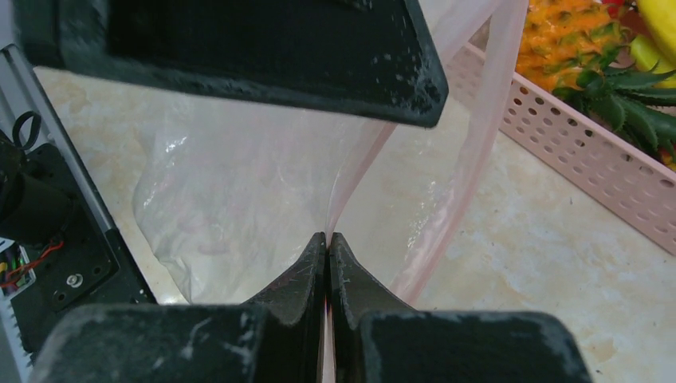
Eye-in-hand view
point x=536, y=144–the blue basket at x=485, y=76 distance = not in the image
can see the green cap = no
the pineapple distance to camera = 0.267 metres
basket position in the image = x=590, y=159
